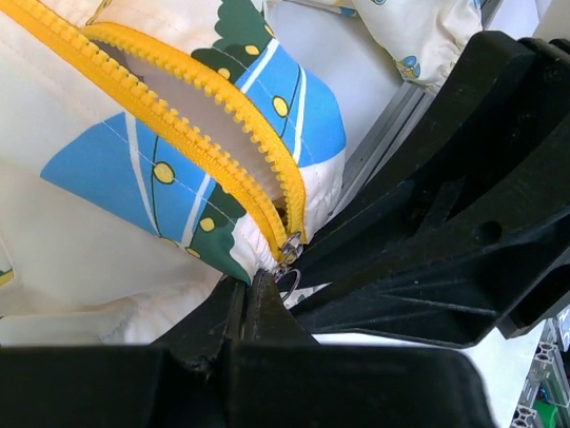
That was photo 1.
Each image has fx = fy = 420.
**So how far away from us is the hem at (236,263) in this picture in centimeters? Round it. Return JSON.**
{"answer_cm": 13}

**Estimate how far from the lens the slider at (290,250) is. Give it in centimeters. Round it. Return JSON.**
{"answer_cm": 15}

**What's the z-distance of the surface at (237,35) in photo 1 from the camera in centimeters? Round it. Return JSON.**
{"answer_cm": 12}

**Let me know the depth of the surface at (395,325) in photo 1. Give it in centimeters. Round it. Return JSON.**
{"answer_cm": 16}

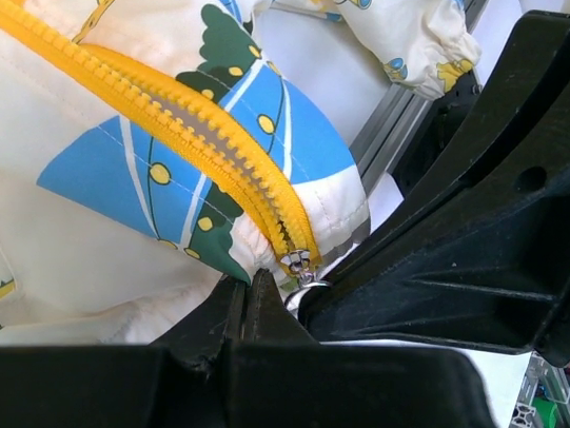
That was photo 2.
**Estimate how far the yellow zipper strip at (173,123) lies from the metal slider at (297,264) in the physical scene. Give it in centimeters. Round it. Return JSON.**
{"answer_cm": 6}

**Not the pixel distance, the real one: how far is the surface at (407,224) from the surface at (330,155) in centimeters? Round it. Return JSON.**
{"answer_cm": 3}

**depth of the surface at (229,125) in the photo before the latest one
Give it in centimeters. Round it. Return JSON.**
{"answer_cm": 12}

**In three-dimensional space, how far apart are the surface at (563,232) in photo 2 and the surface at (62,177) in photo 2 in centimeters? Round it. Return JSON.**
{"answer_cm": 15}

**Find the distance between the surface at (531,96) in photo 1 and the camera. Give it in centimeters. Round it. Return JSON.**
{"answer_cm": 14}

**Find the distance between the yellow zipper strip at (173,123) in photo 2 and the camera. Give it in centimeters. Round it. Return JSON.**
{"answer_cm": 11}

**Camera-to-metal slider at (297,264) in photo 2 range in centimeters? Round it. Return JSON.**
{"answer_cm": 14}

